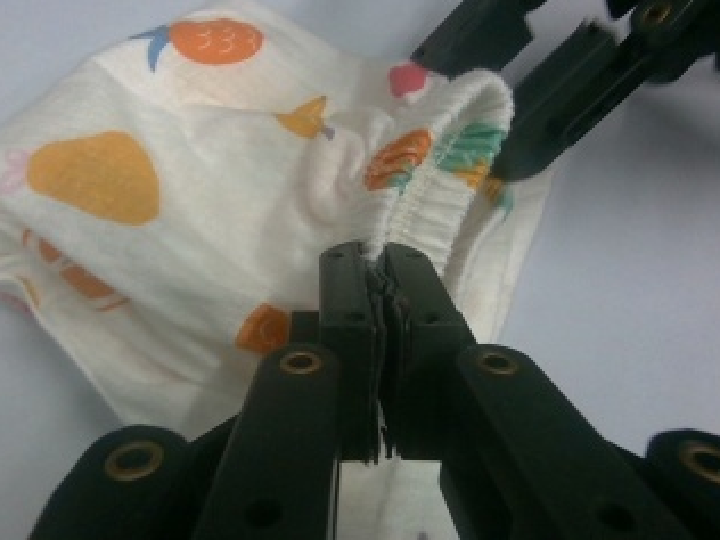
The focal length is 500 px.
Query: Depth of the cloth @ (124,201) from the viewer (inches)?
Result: Roughly 3.7 in from the viewpoint.
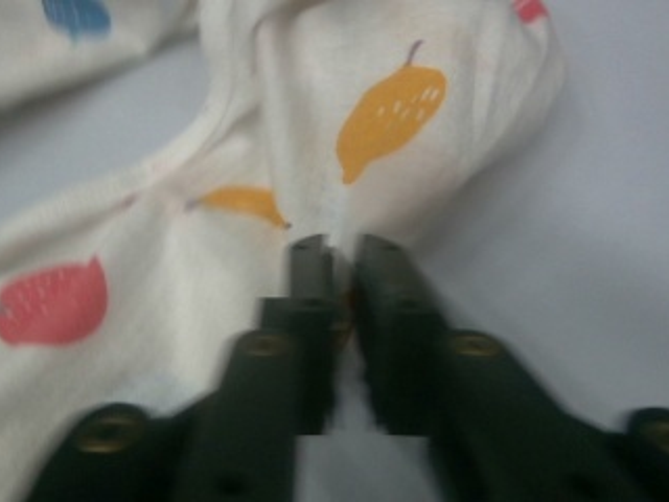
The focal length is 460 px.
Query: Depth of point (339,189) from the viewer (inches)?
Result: Roughly 4.1 in from the viewpoint.
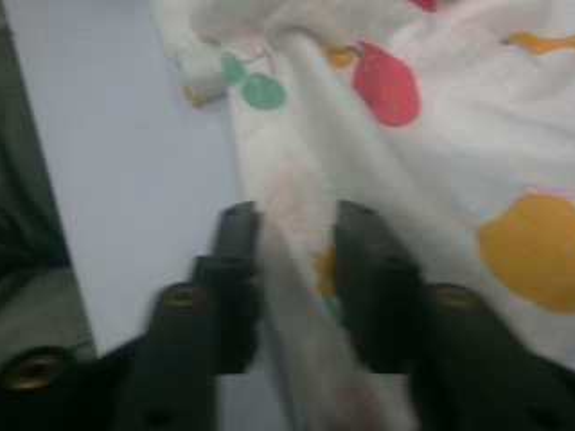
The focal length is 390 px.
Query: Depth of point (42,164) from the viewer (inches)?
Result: Roughly 10.1 in from the viewpoint.
